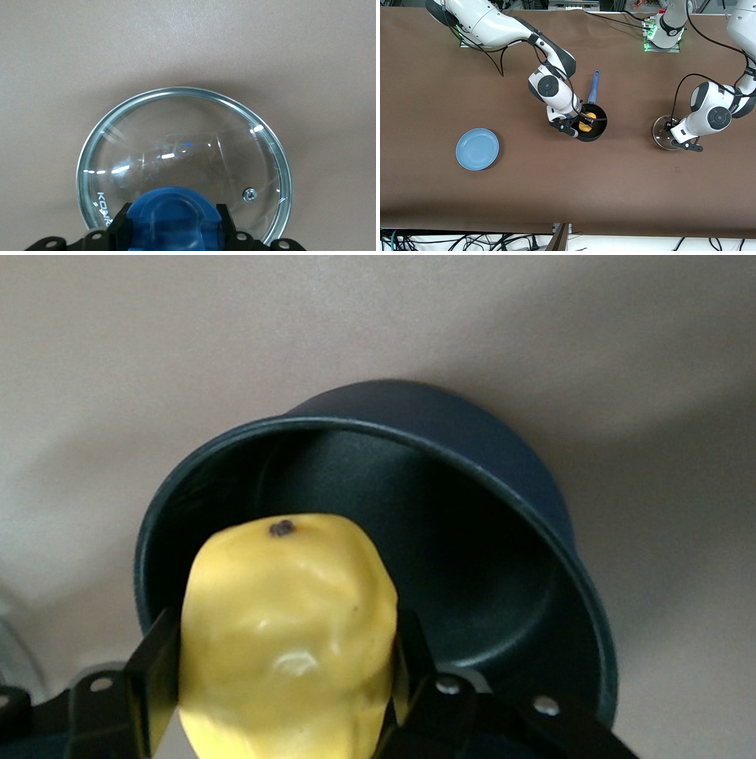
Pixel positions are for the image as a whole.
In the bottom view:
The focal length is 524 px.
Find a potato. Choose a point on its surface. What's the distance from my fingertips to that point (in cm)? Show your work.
Where the fingertips would meet: at (292, 634), depth ≈ 16.4 cm
Potato: at (285, 637), depth ≈ 12.9 cm
Forward = object depth - fingertip depth = 12.9 - 16.4 = -3.5 cm
Right of the fingertips ≈ 0.0 cm
Down from the fingertips ≈ -1.2 cm
Total distance = √(forward² + right² + down²) = √((-3.5)² + 0.0² + (-1.2)²) = 3.7 cm
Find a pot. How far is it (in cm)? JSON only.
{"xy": [459, 523], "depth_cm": 22.5}
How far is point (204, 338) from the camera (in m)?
0.26
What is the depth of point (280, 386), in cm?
25.0
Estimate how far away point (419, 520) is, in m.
0.23
